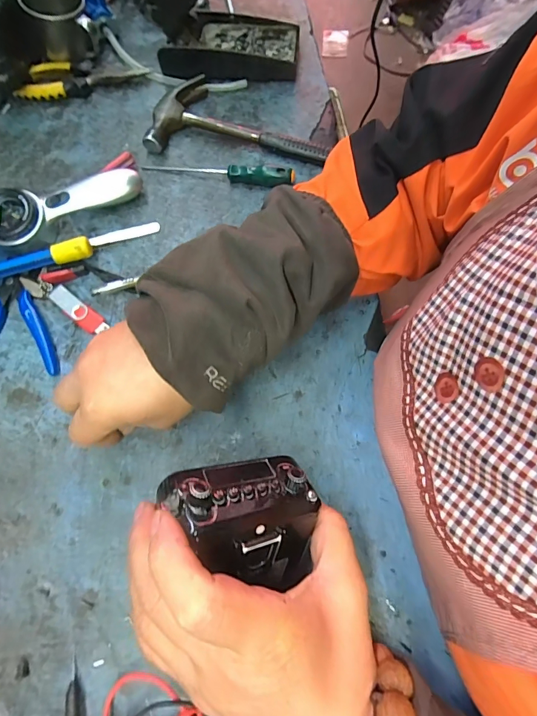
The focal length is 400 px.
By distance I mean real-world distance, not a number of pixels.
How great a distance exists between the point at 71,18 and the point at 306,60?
0.274 m

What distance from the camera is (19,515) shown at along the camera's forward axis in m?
0.331

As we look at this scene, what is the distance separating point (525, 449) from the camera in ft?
0.608

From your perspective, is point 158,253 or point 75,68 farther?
point 75,68

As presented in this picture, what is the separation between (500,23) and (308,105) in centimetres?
124.8

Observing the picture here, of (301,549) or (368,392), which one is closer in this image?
(301,549)

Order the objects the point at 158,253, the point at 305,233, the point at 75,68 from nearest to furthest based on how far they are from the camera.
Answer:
1. the point at 305,233
2. the point at 158,253
3. the point at 75,68

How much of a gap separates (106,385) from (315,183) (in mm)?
223

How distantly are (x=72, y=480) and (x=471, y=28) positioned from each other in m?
1.660

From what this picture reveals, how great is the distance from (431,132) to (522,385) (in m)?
0.195

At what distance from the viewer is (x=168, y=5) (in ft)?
1.656

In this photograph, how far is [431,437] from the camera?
0.229 meters

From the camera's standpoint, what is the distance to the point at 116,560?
0.323m

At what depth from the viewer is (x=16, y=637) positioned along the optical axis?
30.7cm

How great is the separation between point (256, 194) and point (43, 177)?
24.0 cm

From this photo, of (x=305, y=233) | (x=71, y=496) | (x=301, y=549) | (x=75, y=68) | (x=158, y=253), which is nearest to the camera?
(x=301, y=549)

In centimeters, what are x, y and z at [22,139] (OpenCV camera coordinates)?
(-28.7, -25.5, 44.9)

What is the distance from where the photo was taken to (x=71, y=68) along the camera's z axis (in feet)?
1.529

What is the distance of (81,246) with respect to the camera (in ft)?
1.213

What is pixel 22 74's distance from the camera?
0.447 meters

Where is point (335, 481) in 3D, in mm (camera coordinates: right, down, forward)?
(54, 100, 335)

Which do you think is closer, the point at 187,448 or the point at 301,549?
the point at 301,549

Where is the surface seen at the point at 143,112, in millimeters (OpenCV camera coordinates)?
(-147, -288, 455)
